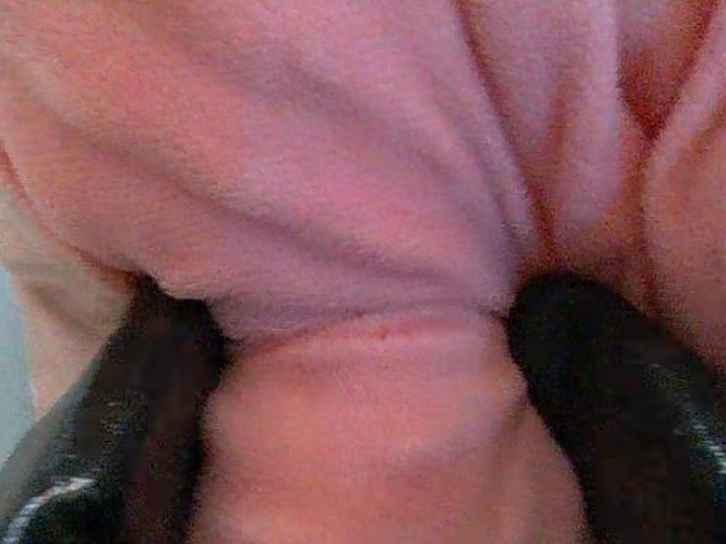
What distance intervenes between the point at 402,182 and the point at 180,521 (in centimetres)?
4.8

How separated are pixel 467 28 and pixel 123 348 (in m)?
0.06

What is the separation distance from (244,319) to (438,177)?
31 mm

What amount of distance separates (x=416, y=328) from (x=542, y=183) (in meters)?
0.03

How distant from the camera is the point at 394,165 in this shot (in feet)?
0.23

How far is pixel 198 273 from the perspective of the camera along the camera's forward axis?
0.07 m

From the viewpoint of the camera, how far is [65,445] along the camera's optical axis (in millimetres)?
60

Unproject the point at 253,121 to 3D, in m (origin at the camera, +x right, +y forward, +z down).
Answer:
(-0.011, 0.062, -0.015)

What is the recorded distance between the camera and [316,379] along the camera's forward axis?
74mm

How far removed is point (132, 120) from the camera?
0.06 m

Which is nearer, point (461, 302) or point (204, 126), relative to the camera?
point (204, 126)

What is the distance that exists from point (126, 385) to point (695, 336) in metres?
0.07

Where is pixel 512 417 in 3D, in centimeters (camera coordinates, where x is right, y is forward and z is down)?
(2.0, 8.1, 2.0)

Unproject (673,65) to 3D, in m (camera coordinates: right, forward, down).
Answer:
(0.036, 0.071, -0.024)

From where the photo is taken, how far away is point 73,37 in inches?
2.36

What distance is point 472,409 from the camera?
0.08 metres

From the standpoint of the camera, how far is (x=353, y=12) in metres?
0.06

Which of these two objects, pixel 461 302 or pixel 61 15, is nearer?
pixel 61 15

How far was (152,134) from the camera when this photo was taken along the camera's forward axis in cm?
6.1

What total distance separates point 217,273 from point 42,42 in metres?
0.03
